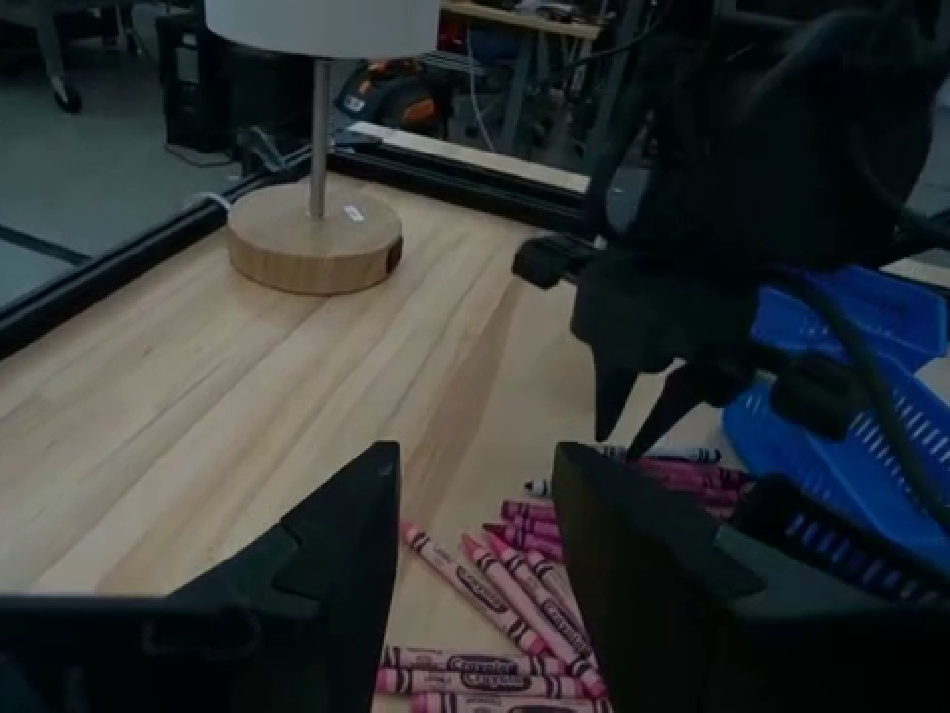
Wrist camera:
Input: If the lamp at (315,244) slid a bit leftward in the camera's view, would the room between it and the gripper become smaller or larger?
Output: Larger.
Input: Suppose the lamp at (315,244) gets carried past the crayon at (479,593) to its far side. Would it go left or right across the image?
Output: Right.
